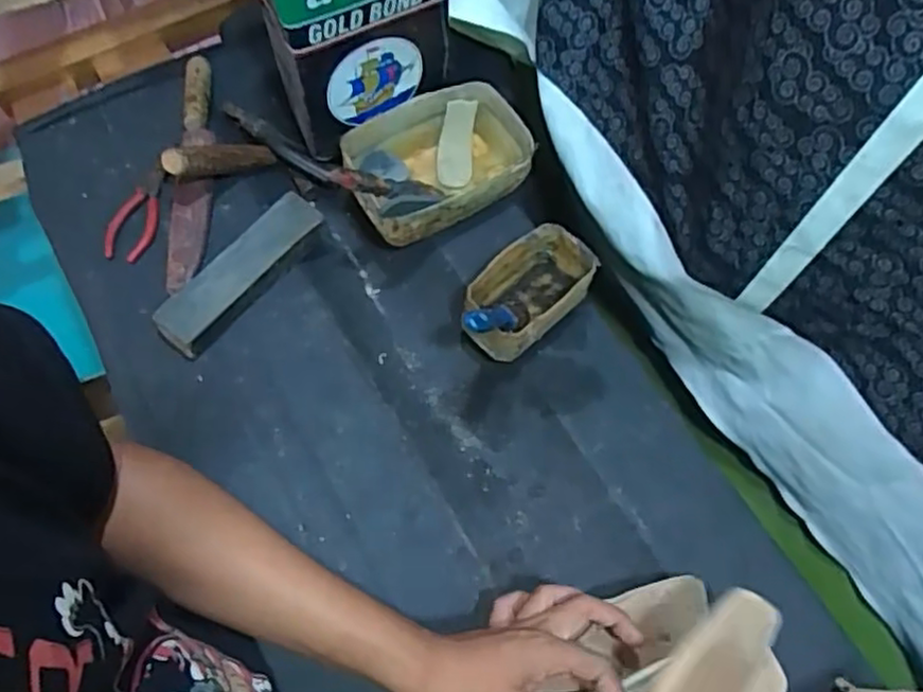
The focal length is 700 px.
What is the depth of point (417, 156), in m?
0.685
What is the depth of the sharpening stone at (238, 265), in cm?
69.9
